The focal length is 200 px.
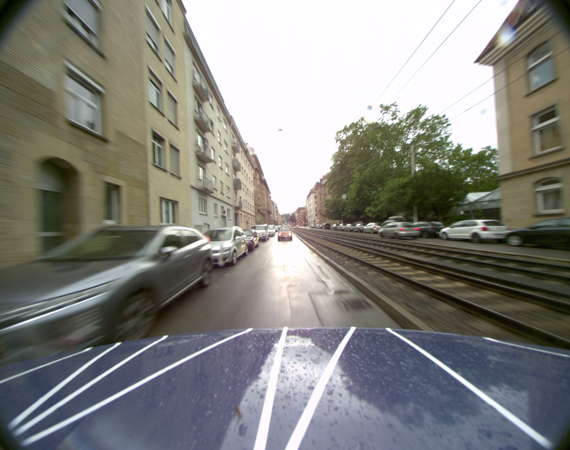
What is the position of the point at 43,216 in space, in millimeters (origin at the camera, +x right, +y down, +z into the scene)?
(-7562, -318, 6234)

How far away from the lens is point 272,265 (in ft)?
27.6

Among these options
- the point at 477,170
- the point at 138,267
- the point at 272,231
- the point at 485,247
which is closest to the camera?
the point at 138,267

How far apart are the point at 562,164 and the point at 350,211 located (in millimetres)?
31247

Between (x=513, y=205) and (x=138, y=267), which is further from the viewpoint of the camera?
(x=513, y=205)

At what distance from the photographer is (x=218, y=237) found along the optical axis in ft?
28.6

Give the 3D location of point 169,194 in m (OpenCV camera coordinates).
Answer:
(-6.84, -1.91, 11.72)

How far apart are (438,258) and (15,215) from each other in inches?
580

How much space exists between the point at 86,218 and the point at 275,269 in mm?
6681

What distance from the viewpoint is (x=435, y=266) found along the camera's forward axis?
749cm

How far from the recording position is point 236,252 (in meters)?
8.67

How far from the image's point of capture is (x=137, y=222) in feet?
29.9

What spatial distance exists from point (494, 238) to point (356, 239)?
9.96m

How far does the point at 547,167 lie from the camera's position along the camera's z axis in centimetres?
1235

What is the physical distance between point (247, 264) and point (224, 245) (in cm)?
143

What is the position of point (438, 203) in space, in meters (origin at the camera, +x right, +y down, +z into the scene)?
(15.42, -2.41, 20.29)

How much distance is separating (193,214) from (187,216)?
0.98 m

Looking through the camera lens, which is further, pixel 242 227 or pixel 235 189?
pixel 242 227

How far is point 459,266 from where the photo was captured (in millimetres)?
6907

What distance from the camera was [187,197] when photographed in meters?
13.9

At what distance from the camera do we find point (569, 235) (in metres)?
8.25

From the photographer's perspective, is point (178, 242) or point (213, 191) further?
point (213, 191)

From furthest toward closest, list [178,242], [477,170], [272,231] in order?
[477,170]
[272,231]
[178,242]
